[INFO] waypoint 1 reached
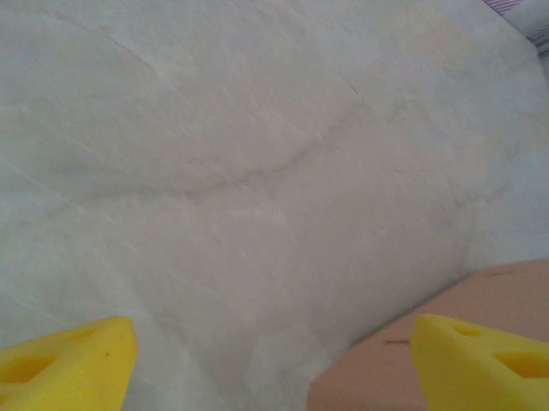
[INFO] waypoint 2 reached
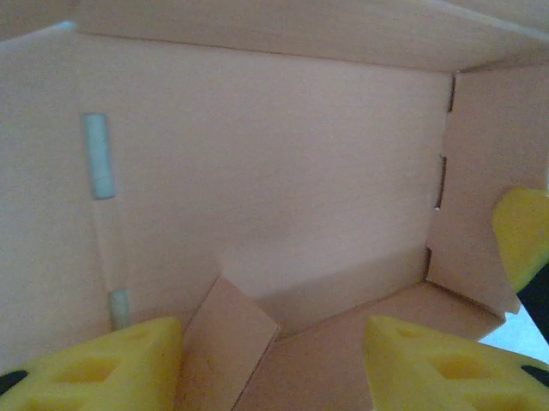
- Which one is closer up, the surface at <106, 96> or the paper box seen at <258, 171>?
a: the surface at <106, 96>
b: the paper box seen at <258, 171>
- a
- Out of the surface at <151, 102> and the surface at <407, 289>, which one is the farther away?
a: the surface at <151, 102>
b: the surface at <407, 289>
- b
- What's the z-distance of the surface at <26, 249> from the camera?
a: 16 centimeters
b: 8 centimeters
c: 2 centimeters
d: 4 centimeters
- b
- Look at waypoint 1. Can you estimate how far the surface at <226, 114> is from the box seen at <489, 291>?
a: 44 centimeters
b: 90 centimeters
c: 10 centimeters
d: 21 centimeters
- d
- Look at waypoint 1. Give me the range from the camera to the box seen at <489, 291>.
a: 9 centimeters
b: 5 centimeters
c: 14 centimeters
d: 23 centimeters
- d
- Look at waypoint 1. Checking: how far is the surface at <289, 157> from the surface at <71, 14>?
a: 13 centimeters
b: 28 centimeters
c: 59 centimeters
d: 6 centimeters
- a
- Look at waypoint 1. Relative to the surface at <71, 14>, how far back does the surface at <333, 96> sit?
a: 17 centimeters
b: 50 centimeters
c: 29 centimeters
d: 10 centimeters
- d
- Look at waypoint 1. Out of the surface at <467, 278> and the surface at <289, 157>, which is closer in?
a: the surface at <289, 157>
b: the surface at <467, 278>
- a
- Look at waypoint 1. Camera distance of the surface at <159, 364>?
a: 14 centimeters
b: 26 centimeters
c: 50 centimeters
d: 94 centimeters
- a
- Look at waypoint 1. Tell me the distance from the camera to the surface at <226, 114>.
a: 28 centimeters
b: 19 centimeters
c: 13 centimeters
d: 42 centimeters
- b
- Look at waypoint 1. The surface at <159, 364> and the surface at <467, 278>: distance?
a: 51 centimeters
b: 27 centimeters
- b
